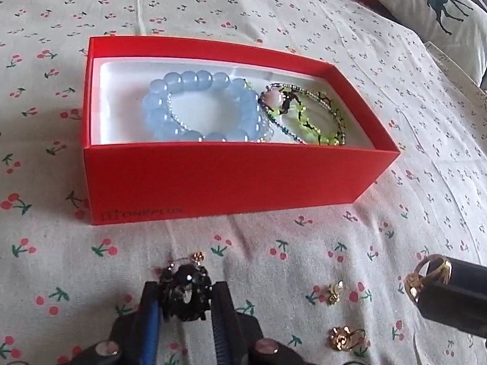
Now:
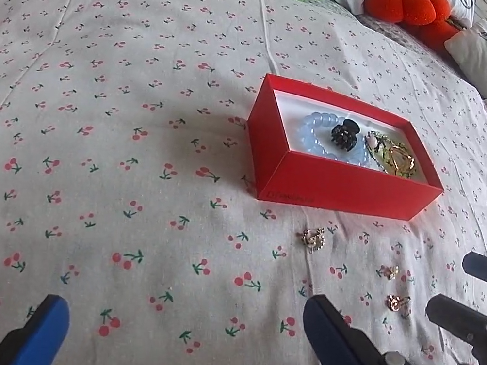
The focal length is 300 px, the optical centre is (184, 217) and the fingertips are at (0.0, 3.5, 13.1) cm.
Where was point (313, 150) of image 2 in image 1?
[160, 132]
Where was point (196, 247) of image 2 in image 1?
out of view
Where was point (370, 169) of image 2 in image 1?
[267, 144]
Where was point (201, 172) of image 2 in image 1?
[8, 202]
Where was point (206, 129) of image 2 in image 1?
[26, 137]
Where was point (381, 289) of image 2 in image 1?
[317, 324]
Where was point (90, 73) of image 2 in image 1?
out of view
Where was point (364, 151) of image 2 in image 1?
[257, 116]
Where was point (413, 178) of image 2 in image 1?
[346, 143]
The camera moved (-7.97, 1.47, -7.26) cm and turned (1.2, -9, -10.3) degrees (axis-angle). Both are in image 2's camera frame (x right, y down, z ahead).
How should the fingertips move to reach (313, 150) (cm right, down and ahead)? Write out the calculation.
Same point in image 1: (160, 132)
Lens distortion: too large to triangulate
Estimated depth ≈ 20.7 cm
Right of the camera ≈ 9.7 cm
Down from the camera ≈ -5.1 cm
From the fingertips = (right, down, depth) − fingertips = (9.7, -5.1, 20.7) − (0.0, 3.5, 13.1) = (9.7, -8.6, 7.6) cm
Between the fingers? no
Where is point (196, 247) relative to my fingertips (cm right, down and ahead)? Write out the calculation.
Same point in image 1: out of view, so can't triangulate
Estimated depth ≈ 19.2 cm
Right of the camera = (x − centre x) × depth ÷ focal length = (196 − 184) × 19.2 ÷ 300 = 0.8 cm
Down from the camera = (y − centre y) × depth ÷ focal length = (247 − 217) × 19.2 ÷ 300 = 1.9 cm
From the fingertips = (right, down, depth) − fingertips = (0.8, 1.9, 19.2) − (0.0, 3.5, 13.1) = (0.8, -1.6, 6.1) cm
Between the fingers? no
